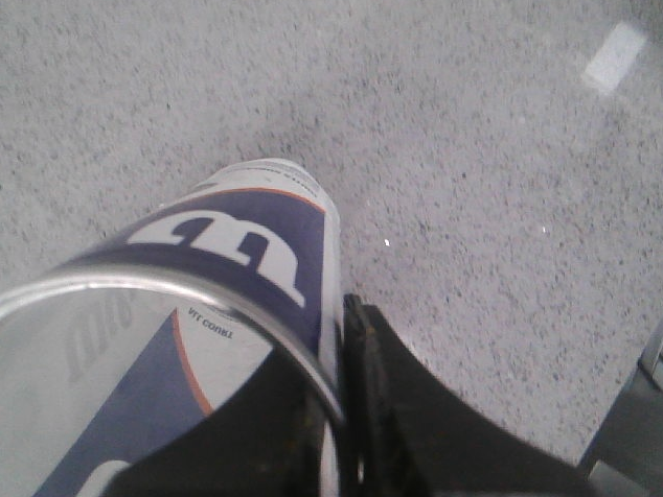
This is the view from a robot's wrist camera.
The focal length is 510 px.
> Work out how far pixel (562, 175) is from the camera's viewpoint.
32.2 centimetres
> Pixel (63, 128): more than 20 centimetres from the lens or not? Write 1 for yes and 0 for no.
1
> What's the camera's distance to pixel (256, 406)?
7.8 centimetres
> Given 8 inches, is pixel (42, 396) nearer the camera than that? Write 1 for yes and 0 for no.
1
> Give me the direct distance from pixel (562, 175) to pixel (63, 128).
30.2 centimetres
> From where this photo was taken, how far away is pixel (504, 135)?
32.3 centimetres
